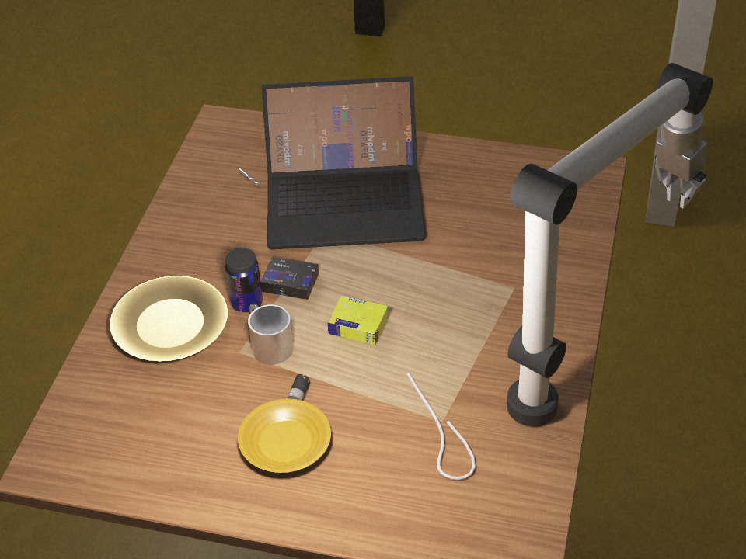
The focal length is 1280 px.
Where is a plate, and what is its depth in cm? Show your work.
Location: (284, 435)
Opposite edges: (238, 435), (330, 435)
Span in the image = 330 - 238 = 92 px
Real span ≈ 15.5 cm
Depth = focal length × real span / span in the image = 1280 × 15.5 / 92 = 215.7 cm
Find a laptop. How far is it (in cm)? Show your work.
Location: (343, 163)
Opposite edges: (267, 167), (416, 158)
Span in the image = √((416 - 267)² + (167 - 158)²) = 149 px
Real span ≈ 30.6 cm
Depth = focal length × real span / span in the image = 1280 × 30.6 / 149 = 262.9 cm
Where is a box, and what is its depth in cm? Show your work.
Location: (290, 278)
Opposite edges: (264, 273), (315, 282)
Span in the image = √((315 - 264)² + (282 - 273)²) = 52 px
Real span ≈ 9.8 cm
Depth = focal length × real span / span in the image = 1280 × 9.8 / 52 = 241.2 cm
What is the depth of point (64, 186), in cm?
407.4
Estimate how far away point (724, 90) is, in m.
4.328
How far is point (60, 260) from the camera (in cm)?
383.3
